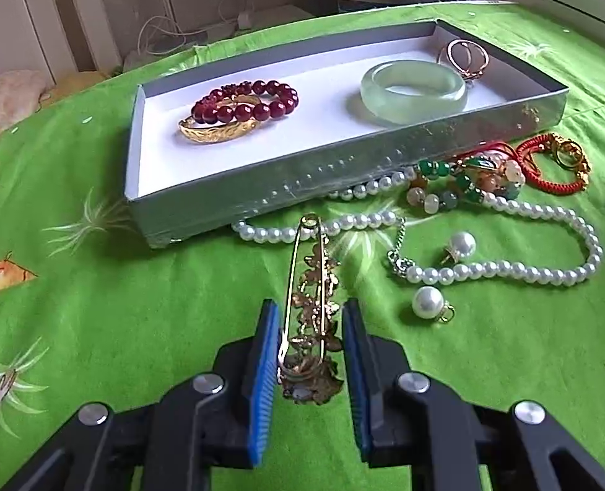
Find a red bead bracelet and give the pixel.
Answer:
(245,103)

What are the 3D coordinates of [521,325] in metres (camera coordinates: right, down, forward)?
(0.096, 0.037, 0.146)

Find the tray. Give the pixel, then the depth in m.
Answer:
[165,207], 0.171 m

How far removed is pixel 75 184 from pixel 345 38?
26.1 centimetres

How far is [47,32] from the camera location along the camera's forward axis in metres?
0.735

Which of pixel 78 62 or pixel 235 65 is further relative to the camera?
pixel 78 62

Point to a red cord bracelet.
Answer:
[552,163]

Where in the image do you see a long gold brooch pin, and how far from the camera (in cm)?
[310, 306], 13.1 cm

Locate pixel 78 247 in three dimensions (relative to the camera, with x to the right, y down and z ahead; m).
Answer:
(-0.138, 0.003, 0.207)

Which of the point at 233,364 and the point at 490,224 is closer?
the point at 233,364

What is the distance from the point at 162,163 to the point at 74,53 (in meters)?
0.919

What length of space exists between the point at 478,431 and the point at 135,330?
0.502 feet

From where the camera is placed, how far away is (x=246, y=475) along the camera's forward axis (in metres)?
0.124

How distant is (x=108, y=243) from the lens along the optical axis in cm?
20.6

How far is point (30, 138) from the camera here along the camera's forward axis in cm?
32.1

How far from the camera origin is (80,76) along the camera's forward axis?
2.701ft

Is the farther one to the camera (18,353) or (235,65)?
(235,65)

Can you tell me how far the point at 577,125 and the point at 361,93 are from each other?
0.583 ft

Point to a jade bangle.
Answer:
[413,92]

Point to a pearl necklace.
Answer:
(499,265)

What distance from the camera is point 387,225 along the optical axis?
0.630 ft

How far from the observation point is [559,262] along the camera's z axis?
163mm

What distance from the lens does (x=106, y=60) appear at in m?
0.857
